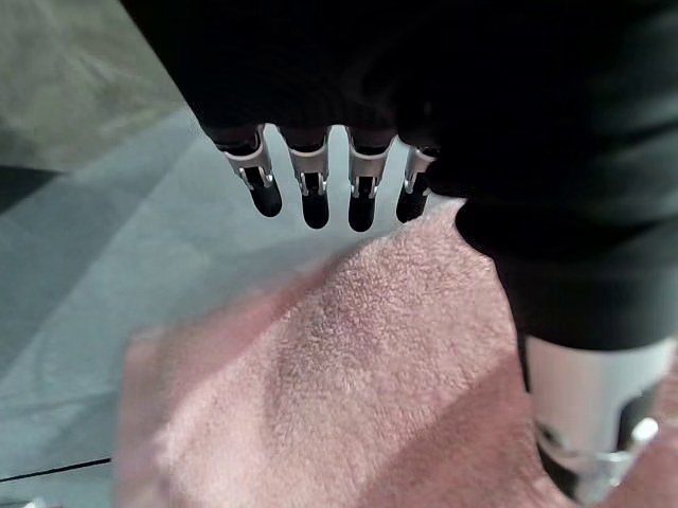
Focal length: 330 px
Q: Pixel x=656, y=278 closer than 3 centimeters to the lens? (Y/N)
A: N.
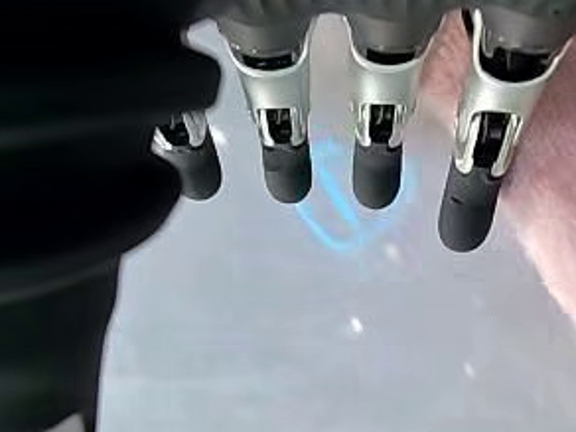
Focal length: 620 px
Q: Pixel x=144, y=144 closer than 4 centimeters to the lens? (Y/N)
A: N.
